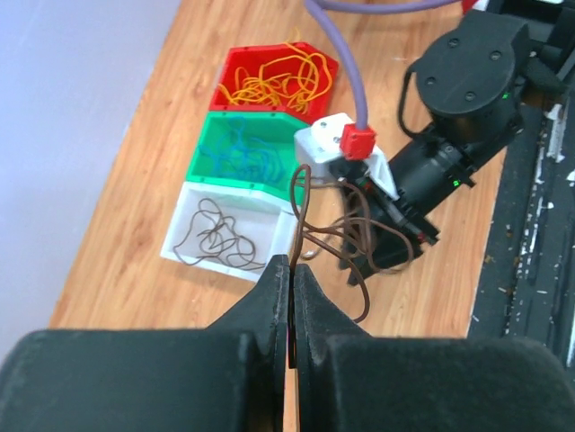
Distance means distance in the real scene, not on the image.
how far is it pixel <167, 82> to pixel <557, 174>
71.0 centimeters
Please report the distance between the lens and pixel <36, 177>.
67.6 centimeters
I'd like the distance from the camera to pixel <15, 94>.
62.6 centimeters
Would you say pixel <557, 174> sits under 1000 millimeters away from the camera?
yes
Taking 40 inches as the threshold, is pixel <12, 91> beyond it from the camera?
no
